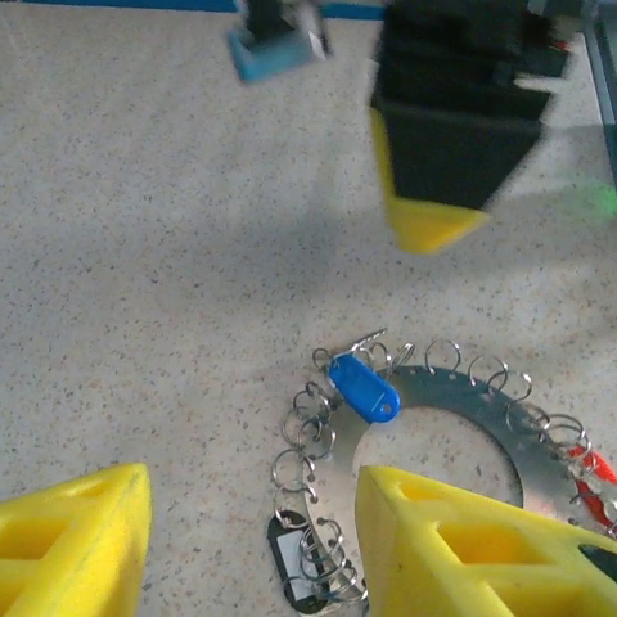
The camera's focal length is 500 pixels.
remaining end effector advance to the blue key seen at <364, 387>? 167 millimetres
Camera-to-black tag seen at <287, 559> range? 252 millimetres
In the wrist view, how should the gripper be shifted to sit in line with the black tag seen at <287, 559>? 18 millimetres right and 155 millimetres down
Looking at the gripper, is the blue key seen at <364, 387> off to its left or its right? Right
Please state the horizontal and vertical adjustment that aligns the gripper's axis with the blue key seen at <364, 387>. 63 millimetres right and 97 millimetres down
